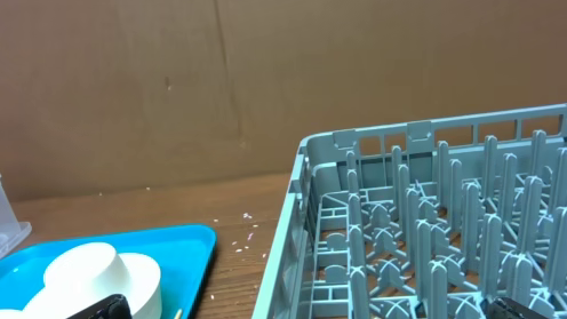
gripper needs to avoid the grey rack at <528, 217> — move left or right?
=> Left
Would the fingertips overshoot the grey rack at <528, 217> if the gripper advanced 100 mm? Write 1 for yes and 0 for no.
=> 0
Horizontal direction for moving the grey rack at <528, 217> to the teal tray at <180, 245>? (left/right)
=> Left
